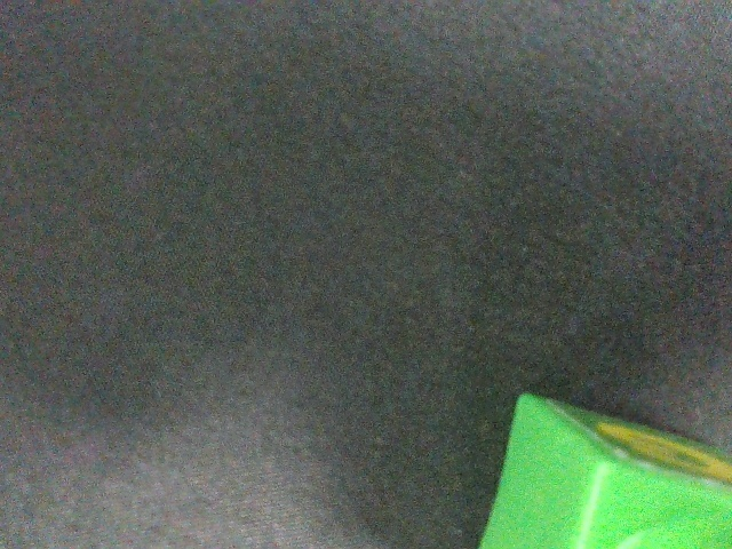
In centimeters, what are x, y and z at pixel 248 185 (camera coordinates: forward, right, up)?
(10.7, -1.8, 1.4)

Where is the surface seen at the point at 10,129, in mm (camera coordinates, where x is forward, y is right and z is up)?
(108, -55, 22)

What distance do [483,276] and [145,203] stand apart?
2.08 inches

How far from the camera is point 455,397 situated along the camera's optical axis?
106 mm

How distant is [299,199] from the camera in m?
0.11

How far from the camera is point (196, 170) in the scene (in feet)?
0.35

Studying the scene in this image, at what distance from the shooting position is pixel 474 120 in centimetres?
10.6

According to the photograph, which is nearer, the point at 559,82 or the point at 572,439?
the point at 572,439

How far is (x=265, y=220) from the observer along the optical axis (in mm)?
107

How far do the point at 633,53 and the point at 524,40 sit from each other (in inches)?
0.64

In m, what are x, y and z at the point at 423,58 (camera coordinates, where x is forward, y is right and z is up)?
(0.106, 0.009, 0.033)

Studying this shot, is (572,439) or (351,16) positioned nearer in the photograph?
(572,439)

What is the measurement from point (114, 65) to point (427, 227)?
54 millimetres

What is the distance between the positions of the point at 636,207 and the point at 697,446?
3.5 cm

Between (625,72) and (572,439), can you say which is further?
(625,72)

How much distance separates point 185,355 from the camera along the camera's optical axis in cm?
10.7

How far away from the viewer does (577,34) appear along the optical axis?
105mm

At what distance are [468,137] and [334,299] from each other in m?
0.03

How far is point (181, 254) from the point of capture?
0.11 m

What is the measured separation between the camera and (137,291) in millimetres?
107

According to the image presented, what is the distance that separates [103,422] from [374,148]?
5.9 centimetres
